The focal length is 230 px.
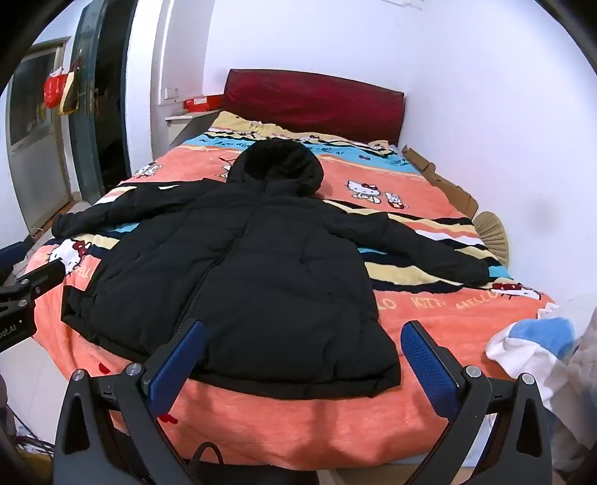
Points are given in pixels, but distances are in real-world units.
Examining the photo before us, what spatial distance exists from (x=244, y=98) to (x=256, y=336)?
1.837m

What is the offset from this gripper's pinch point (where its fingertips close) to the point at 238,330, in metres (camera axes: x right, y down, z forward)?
(-0.080, 0.057, 0.136)

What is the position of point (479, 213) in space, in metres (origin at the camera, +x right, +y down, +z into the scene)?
(0.754, -0.177, 0.759)

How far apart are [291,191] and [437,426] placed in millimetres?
678

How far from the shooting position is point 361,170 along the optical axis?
1.074 m

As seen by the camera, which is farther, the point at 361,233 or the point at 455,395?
the point at 361,233

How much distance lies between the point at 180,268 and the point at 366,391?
0.312m

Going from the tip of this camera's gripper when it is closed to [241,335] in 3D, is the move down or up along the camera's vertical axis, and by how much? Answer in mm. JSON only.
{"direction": "down", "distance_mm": 62}

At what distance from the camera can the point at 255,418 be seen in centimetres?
20.7

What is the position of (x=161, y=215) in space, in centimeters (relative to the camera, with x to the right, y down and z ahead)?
(-32.2, -9.0, 44.2)

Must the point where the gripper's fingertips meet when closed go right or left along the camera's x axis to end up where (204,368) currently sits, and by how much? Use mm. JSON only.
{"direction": "left", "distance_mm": 119}

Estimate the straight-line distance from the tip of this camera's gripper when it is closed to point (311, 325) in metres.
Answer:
0.168

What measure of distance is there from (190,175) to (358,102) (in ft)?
4.780

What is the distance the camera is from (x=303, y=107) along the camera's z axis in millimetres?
1530

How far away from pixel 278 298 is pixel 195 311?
11.7 cm

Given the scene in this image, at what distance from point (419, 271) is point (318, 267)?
0.273m

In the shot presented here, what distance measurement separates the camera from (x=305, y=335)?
274 mm

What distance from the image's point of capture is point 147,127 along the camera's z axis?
118.2cm

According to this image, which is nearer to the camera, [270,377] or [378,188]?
[270,377]

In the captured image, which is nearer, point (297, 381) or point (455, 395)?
point (455, 395)

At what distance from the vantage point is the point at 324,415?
21.3 centimetres

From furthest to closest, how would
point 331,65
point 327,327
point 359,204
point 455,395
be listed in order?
point 331,65, point 359,204, point 327,327, point 455,395

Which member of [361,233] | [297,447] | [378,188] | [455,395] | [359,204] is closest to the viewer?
[455,395]

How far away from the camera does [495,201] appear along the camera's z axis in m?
0.653

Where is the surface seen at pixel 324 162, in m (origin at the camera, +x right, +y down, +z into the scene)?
(0.104, -0.460, 1.081)

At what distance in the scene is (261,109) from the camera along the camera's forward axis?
1.525 meters

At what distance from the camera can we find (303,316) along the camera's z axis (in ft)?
0.977
